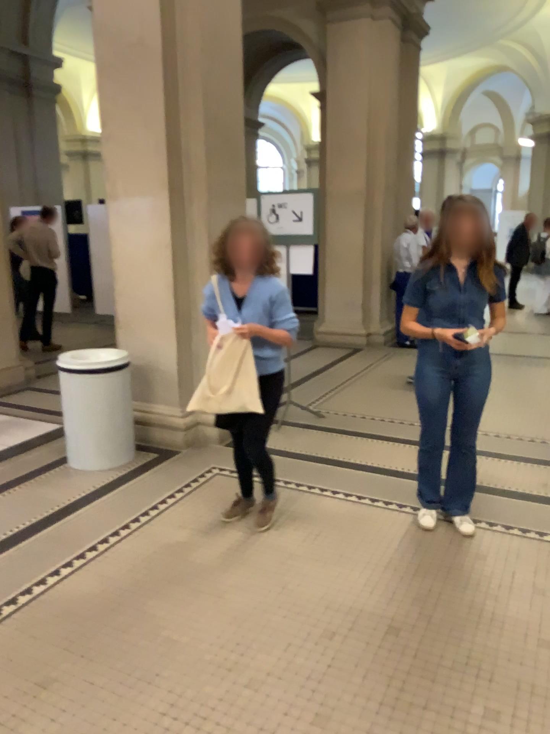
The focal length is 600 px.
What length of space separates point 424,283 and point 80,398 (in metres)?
2.27

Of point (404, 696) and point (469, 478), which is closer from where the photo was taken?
point (404, 696)

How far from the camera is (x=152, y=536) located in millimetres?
3072

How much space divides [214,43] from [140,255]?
1.48m

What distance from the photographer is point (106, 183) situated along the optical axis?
4.28 metres

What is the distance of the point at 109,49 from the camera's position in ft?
12.9

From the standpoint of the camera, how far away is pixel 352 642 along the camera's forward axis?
227 centimetres

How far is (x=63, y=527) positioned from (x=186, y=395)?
1.34m

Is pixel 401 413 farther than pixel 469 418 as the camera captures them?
Yes

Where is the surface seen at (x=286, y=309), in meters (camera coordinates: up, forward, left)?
(0.26, 2.89, -0.05)

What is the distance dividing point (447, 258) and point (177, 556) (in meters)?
1.91

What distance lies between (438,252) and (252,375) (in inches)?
41.9

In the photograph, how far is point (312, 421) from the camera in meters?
4.72

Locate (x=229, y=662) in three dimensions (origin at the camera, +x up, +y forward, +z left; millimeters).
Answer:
(-1071, 2176, 169)

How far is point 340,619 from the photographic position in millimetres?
2402

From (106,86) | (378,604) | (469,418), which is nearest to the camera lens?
(378,604)

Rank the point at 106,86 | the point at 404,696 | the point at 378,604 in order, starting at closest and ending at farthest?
the point at 404,696 < the point at 378,604 < the point at 106,86

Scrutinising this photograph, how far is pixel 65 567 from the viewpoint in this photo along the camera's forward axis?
2787mm

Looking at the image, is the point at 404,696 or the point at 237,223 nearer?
the point at 404,696

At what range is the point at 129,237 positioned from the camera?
4215mm

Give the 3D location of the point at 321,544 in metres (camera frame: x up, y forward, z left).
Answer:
(-0.89, 2.97, -0.22)

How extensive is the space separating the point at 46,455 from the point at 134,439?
61 centimetres

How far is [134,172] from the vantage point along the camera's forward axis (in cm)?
408
